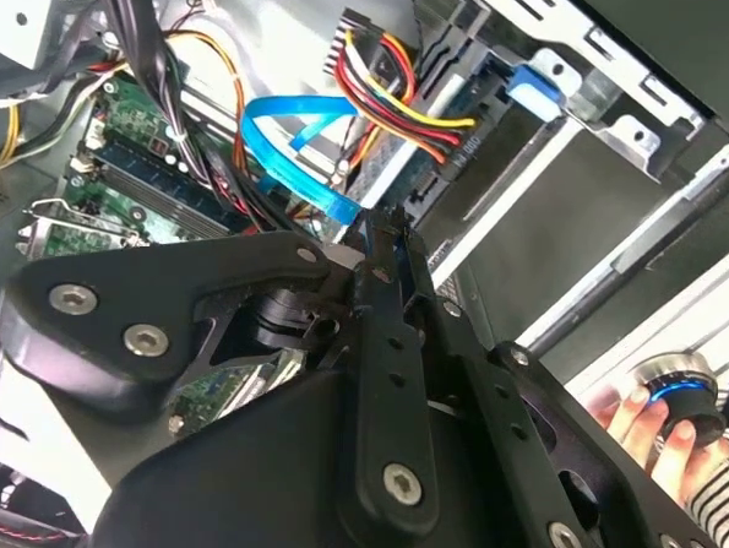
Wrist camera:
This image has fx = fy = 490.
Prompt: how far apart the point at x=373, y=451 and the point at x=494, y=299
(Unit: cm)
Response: about 21.5 cm

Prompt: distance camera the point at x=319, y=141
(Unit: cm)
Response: about 31.4 cm

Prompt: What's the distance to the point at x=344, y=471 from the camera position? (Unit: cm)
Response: about 6.4 cm

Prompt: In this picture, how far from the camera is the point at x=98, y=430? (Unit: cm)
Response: about 6.4 cm

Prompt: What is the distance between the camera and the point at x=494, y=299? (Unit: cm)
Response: about 26.8 cm

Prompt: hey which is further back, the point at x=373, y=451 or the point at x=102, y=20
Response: the point at x=102, y=20

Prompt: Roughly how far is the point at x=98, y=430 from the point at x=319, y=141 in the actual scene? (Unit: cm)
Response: about 27.3 cm

